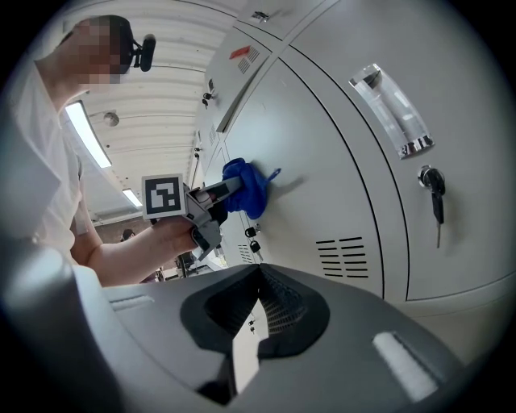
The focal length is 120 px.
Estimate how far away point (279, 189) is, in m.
0.208
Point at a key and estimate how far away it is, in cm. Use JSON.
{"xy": [255, 247], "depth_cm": 26.3}
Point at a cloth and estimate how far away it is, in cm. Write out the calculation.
Pixel: (250, 200)
Endpoints: (239, 211), (253, 165)
Size in the image = sqrt((253 - 239)^2 + (211 - 165)^2) = 48 px
Real size: about 10.0 cm
Distance from the camera = focal length * real size / size in the image = 120 * 10.0 / 48 = 25.0 cm
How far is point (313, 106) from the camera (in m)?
0.128
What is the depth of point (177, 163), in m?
2.463
